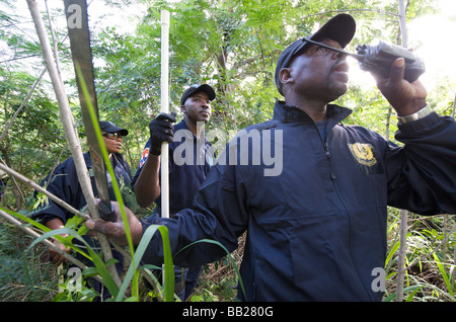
### Depth reading at the black glove @ (161,132), in m? Round it. Return JSON.
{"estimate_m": 0.98}

### Along the viewing direction, how far away is the spot at pixel (24,84), in m? Round it. Return JSON.
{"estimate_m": 1.85}

### Give me the range from the camera to the jacket zipper @ (340,198). Report lengths in m. Round it. Return JSON.
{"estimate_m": 0.76}

### Range to the man wearing black cap @ (178,163), in m? Round it. Return JSON.
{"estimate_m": 1.54}

### From where this photo was taken, how far away is the black baseball cap @ (327,30), in m? Round it. Return JSON.
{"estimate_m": 0.91}

### What's the z-distance of the spot at pixel (421,183) from the camera, in m? Round it. Return JSON.
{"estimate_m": 0.84}

### At what distance from the camera does the spot at pixel (287,167) appear, in m? Round it. Return JSON.
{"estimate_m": 0.80}

### please estimate depth for the spot at pixel (355,211)
Report lengths in m. Round it. Return JSON.
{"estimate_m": 0.76}

